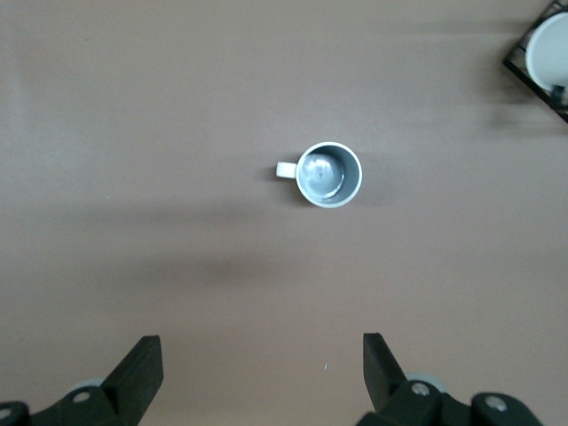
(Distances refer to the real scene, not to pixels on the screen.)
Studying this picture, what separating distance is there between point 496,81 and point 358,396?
1.773 ft

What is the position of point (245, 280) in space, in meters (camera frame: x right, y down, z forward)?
(-0.064, 0.103, 0.540)

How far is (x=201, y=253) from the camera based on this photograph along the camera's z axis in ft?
1.752

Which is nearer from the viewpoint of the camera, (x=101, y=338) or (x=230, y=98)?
(x=230, y=98)

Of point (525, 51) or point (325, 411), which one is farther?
point (325, 411)

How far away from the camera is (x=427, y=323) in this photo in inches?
21.76

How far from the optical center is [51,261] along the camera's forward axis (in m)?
0.533

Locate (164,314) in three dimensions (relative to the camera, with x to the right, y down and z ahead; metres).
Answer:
(-0.194, 0.160, 0.546)

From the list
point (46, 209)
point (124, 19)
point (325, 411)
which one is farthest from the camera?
point (325, 411)

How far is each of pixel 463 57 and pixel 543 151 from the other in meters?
0.190

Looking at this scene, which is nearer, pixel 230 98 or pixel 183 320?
pixel 230 98

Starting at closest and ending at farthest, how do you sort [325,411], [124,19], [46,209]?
[124,19] → [46,209] → [325,411]

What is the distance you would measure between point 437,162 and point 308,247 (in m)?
0.235

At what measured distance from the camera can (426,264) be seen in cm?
54.0

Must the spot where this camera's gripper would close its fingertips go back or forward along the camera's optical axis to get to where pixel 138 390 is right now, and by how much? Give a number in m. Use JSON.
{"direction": "back", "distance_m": 0.039}

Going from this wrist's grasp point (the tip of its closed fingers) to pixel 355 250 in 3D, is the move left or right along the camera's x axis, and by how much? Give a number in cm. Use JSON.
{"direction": "right", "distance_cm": 11.9}

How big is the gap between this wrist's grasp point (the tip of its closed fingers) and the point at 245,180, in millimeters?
377

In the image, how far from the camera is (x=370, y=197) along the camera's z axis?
52.6 centimetres

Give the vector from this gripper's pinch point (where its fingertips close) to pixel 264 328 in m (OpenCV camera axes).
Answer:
(-0.023, 0.124, 0.388)

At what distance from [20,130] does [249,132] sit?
0.341m

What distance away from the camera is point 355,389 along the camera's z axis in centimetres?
56.6

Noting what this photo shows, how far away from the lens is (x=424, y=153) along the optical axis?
0.518 m

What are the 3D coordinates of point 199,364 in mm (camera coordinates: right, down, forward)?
(-142, 245, 558)

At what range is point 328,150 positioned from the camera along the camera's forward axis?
0.484 meters

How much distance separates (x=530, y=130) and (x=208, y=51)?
49.5cm

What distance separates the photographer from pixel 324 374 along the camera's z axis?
56.3cm

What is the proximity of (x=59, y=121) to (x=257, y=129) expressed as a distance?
0.295m
